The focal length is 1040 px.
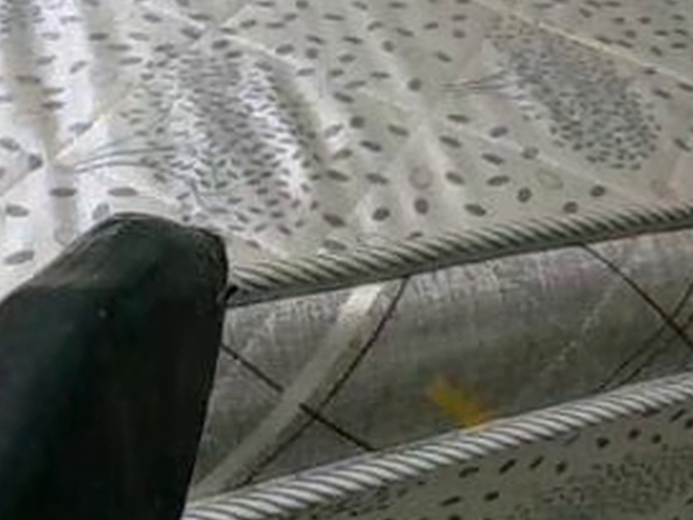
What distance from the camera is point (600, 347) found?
0.371 m

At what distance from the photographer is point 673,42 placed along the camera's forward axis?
0.476 m

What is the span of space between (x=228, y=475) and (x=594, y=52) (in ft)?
0.828

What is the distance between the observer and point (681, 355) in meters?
0.389

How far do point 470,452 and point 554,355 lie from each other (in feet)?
0.146

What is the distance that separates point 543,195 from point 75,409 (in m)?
0.323

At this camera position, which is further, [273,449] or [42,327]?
[273,449]

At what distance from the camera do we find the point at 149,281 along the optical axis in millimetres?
86

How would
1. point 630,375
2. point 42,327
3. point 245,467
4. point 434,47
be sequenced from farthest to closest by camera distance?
point 434,47, point 630,375, point 245,467, point 42,327

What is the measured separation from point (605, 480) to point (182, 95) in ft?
0.747

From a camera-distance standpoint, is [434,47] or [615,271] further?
[434,47]

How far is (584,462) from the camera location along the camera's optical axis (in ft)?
1.320

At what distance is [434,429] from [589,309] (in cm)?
6.9

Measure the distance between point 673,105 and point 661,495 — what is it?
17.5 centimetres

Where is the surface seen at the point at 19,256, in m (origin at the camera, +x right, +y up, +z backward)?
(-0.095, 0.002, -0.321)

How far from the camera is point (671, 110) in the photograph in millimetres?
434

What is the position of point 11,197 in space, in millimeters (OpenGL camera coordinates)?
(-103, 20, -338)

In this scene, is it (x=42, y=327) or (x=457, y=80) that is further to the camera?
(x=457, y=80)

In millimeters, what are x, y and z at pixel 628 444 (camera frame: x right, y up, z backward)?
(113, -74, -407)

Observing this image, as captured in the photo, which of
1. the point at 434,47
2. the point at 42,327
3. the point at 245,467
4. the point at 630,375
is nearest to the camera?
the point at 42,327

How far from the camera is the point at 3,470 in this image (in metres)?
0.064

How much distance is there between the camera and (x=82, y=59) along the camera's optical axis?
396 mm

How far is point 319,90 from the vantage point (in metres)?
0.405
